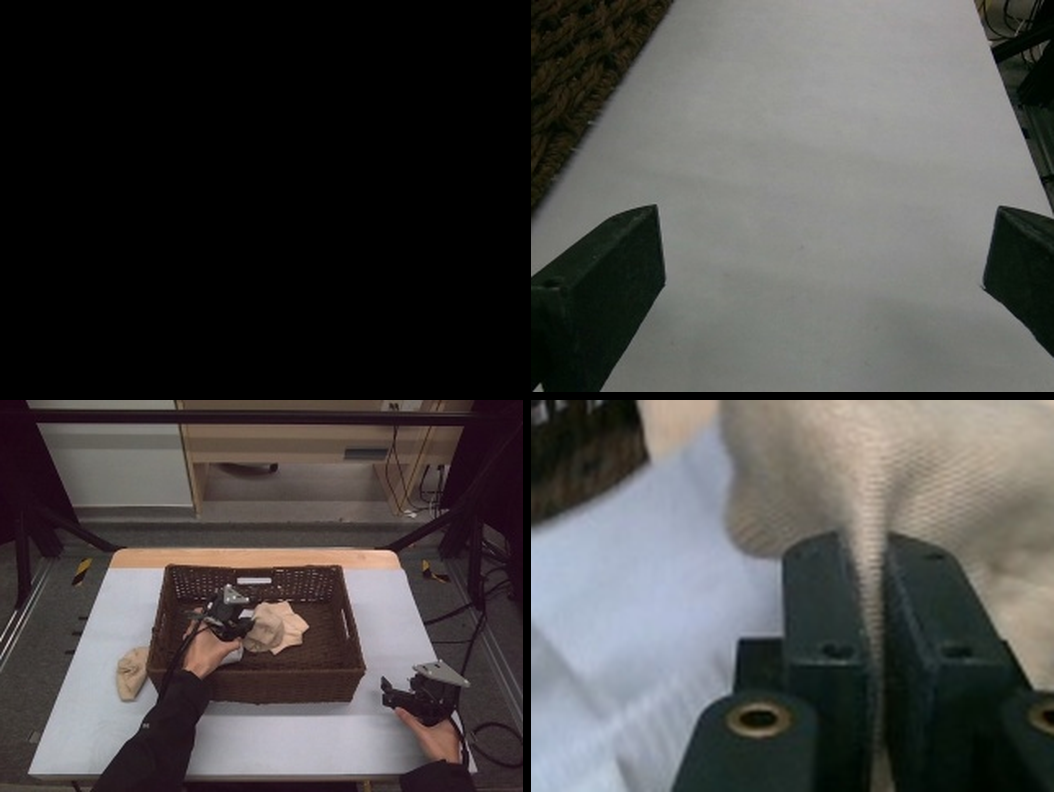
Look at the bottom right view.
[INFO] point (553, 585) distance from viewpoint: 17 cm.
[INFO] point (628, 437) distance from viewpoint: 20 cm.
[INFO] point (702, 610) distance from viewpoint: 17 cm.
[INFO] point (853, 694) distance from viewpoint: 8 cm.
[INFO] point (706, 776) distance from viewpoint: 7 cm.
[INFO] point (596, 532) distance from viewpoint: 18 cm.
